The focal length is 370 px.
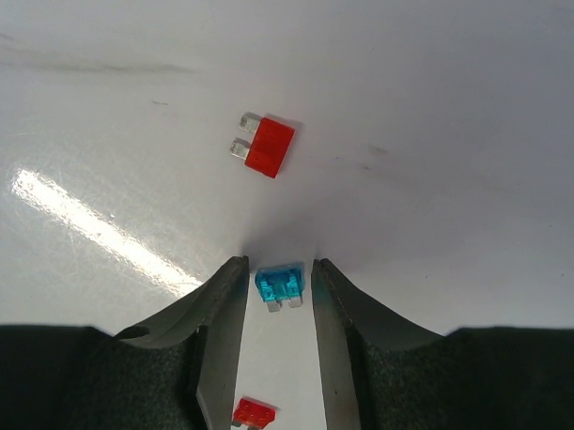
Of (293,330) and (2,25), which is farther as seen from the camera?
(293,330)

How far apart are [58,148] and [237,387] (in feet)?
0.431

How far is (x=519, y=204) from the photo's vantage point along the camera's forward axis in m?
0.141

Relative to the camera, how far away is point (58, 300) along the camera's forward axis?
16.0 cm

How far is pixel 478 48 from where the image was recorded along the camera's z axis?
0.121 metres

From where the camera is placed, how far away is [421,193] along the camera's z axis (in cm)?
14.0

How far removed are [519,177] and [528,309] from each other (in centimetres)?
6.3

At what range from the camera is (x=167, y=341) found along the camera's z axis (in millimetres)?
64

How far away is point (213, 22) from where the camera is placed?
0.118 m

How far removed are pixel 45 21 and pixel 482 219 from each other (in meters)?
0.169

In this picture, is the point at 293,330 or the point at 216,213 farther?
the point at 293,330

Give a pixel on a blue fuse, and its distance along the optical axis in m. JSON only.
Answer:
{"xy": [279, 284], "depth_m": 0.150}

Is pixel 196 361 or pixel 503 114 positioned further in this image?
pixel 503 114

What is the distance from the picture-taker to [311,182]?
0.454 ft

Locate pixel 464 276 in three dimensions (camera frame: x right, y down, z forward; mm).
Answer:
(74, 26, 153)

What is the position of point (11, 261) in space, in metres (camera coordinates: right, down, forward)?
(-0.115, 0.019, 0.152)

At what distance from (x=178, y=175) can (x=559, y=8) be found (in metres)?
0.137

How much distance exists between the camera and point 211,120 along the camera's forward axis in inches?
5.12
